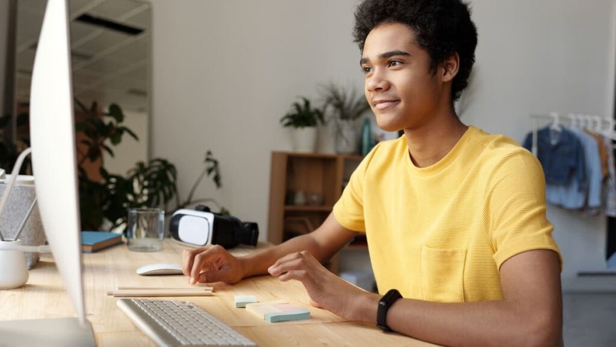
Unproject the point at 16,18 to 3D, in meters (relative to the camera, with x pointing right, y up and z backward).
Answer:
(-1.65, 0.87, -3.40)

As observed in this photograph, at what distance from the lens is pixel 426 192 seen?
132 centimetres

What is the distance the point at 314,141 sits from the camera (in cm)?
419

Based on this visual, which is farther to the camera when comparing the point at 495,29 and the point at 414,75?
the point at 495,29

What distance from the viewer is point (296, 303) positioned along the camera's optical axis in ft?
3.87

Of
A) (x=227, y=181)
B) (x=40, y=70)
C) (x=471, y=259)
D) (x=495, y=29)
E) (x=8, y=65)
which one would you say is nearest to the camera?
(x=40, y=70)

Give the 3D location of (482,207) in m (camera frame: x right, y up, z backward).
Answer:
(0.34, -0.07, -1.17)

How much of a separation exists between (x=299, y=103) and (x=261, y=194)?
0.70 metres

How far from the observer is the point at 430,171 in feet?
4.37

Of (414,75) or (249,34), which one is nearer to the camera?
(414,75)

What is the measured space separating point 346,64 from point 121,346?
3.76 m

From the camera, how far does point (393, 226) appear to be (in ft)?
4.64

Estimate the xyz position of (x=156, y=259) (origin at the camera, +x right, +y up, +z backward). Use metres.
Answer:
(-0.42, -0.24, -1.65)

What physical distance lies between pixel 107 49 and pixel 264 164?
4.14 feet

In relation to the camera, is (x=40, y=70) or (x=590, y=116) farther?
(x=590, y=116)

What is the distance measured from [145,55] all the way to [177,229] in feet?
6.93

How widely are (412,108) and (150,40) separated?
2.84m

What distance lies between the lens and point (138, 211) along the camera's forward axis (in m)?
1.80

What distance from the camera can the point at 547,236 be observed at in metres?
1.02

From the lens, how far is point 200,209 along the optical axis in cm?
198

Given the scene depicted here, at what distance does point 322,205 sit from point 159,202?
122 cm

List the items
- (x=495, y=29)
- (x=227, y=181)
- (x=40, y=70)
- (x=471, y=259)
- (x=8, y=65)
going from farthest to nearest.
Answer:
(x=495, y=29), (x=227, y=181), (x=8, y=65), (x=471, y=259), (x=40, y=70)

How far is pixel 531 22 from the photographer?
16.6 feet
